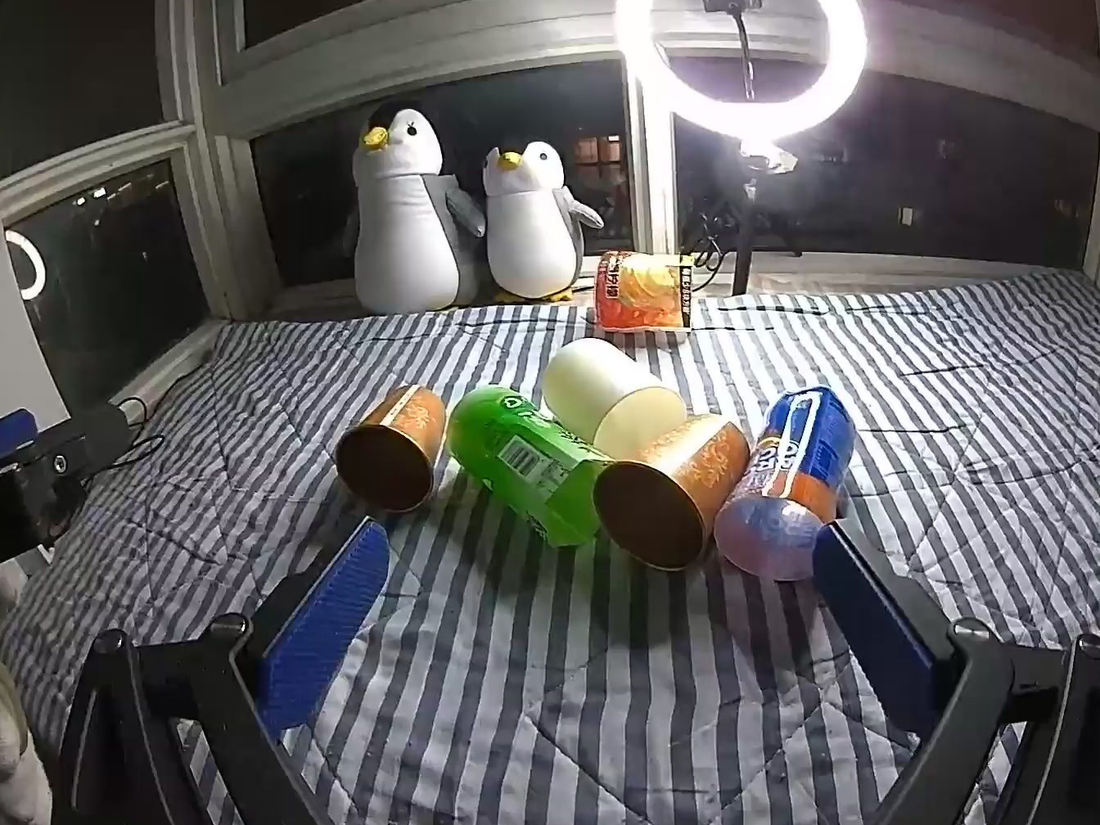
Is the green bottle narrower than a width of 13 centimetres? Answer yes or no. Yes.
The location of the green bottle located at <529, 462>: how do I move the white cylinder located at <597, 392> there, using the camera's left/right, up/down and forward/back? Left by 4.0 centimetres, down by 4.0 centimetres and back by 4.2 centimetres.
